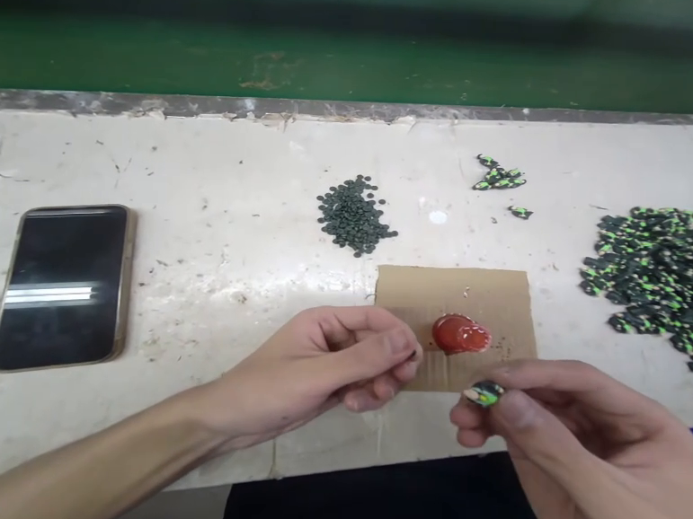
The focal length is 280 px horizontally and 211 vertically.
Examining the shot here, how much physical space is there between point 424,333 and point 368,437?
0.350ft

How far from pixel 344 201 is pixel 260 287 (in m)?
0.127

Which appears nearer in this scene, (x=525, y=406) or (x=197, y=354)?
(x=525, y=406)

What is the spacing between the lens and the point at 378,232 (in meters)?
0.262

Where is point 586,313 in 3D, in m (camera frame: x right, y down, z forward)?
(0.223, 0.066, 0.263)

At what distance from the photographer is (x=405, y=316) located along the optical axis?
0.246m

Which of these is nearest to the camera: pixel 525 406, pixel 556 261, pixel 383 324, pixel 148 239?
pixel 525 406

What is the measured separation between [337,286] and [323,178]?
5.58 inches

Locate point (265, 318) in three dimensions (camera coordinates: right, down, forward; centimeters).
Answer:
(-6.6, 6.4, 23.6)

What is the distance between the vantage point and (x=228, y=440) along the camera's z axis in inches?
6.06

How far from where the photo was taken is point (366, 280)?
254 millimetres

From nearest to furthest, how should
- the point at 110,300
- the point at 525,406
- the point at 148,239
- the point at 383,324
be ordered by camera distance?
the point at 525,406
the point at 383,324
the point at 110,300
the point at 148,239

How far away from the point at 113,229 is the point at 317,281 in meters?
0.173

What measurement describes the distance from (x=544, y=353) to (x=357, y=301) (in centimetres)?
17.0

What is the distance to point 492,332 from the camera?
9.75 inches

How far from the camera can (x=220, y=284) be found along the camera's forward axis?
241 mm

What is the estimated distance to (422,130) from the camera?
0.300 m

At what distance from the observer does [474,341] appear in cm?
21.4

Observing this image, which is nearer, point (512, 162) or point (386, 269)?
point (386, 269)

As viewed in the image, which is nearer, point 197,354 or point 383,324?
point 383,324

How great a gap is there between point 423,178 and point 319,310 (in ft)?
0.691

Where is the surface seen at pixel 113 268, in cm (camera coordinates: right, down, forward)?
(-18.3, 0.9, 22.5)

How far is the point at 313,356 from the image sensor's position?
0.146 m
